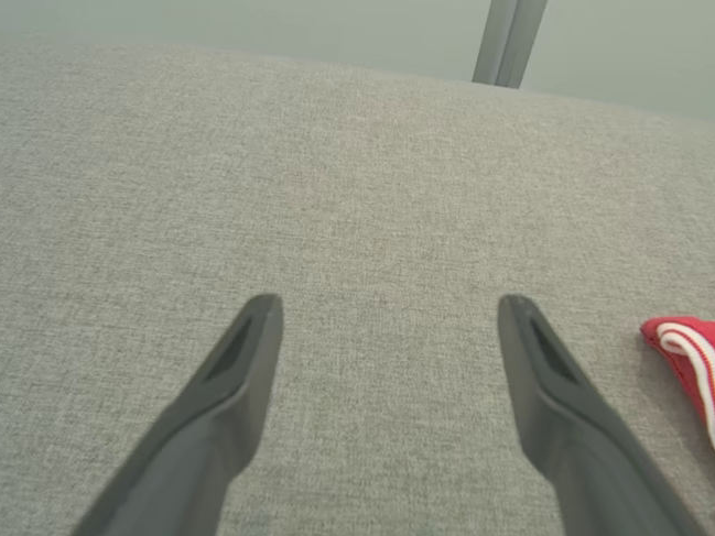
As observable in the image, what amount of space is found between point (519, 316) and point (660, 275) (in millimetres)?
176

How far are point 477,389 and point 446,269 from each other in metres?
0.059

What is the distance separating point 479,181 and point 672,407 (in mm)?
141

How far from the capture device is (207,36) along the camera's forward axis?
698mm

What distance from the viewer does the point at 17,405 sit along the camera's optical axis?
0.539ft

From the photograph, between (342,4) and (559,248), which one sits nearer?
(559,248)

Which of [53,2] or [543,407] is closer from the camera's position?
[543,407]

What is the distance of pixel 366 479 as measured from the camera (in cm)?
15.7

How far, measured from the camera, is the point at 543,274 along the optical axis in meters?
0.227

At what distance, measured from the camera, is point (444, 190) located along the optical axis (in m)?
0.267

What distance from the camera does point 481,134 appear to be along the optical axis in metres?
0.323

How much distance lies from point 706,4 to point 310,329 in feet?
2.392

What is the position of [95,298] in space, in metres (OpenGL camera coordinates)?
(-0.094, -0.011, -0.196)

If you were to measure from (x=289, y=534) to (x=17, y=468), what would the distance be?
0.260ft

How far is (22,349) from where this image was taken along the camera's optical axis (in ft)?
0.585

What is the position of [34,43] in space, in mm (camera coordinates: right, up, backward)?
(-217, 152, -366)

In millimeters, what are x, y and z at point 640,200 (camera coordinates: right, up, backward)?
(152, 36, -281)

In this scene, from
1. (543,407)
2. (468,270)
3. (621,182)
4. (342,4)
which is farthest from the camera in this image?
(342,4)

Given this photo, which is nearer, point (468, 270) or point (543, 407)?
point (543, 407)

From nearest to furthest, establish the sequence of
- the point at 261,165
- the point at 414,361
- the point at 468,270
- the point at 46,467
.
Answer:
1. the point at 46,467
2. the point at 414,361
3. the point at 468,270
4. the point at 261,165

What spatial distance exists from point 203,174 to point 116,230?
52mm

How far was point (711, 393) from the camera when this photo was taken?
0.171 meters

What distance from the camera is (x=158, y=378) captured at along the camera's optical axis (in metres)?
0.175
